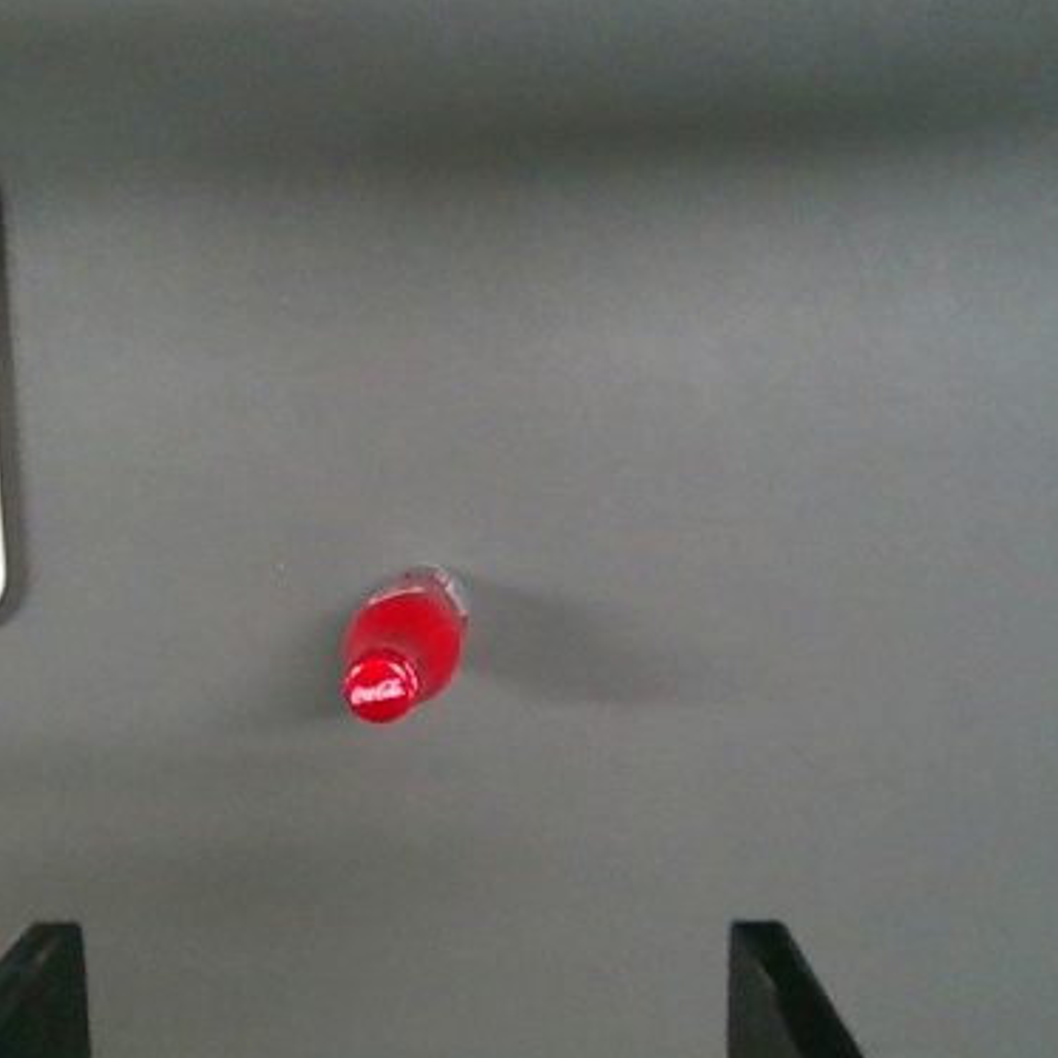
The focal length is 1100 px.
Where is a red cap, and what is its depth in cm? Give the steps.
Pixel: (378, 685)
Endpoints: (355, 712), (405, 662)
Size in the image = sqrt((405 - 355)^2 + (712 - 662)^2) = 71 px
Physical size ≈ 2.7 cm
Depth = focal length * physical size / size in the image = 1100 * 2.7 / 71 = 41.8 cm
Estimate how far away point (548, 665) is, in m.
0.599
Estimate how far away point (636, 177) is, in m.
0.567
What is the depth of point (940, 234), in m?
0.564
